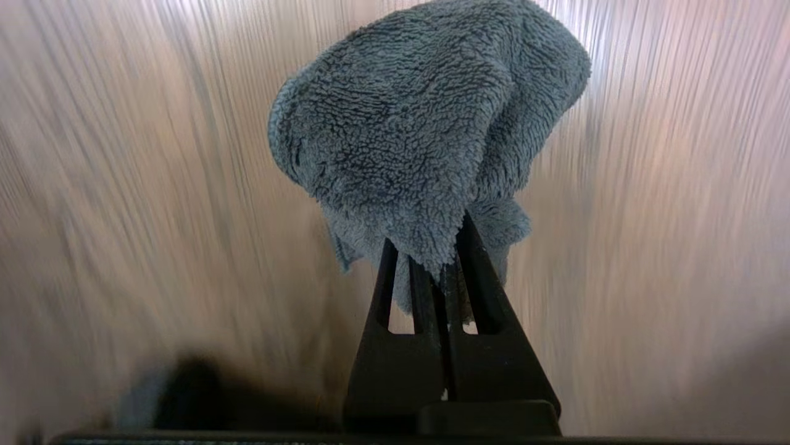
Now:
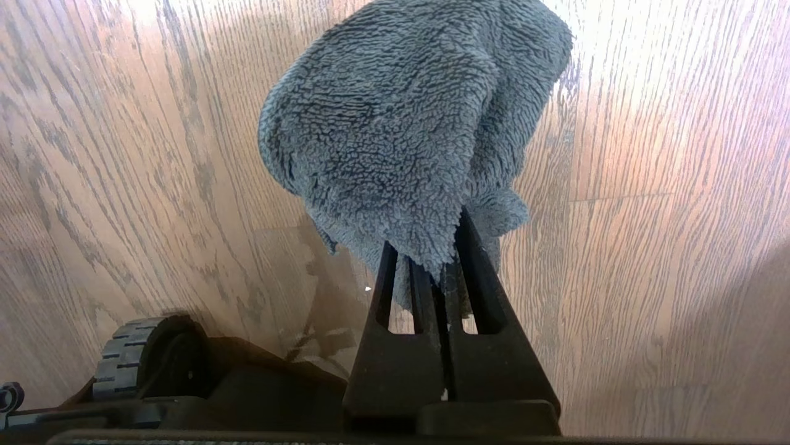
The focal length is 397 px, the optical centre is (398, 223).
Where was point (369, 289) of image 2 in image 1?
hidden
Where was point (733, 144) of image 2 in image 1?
[758, 200]
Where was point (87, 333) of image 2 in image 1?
[105, 368]
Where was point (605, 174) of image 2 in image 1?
[625, 228]
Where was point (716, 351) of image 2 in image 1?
[739, 402]
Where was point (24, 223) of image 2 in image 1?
[49, 264]
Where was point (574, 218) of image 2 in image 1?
[593, 270]
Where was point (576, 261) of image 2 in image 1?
[594, 312]
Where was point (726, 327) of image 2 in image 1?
[749, 379]
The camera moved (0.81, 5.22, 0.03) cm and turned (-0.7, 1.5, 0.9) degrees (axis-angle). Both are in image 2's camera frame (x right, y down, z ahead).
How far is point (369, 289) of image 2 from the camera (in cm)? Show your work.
In image 1: hidden, so can't triangulate
Depth ≈ 51.4 cm
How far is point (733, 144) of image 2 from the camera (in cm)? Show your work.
In image 1: (758, 200)
Lens distortion: small
Corrected for the turn = (758, 200) rotated by (0.7, -1.5, -0.9) degrees = (739, 190)
Parallax in y = 190 - 144 = 46 px
Pixels from centre = 190 - 223 = -33 px
Depth = (focal length * move down - pixels from centre * move ahead) / parallax = (397 * 5.22 - (-33) * 0.03) / 46 = (2072.34 - (-0.99)) / 46 = 2073.33 / 46 = 45.1 cm
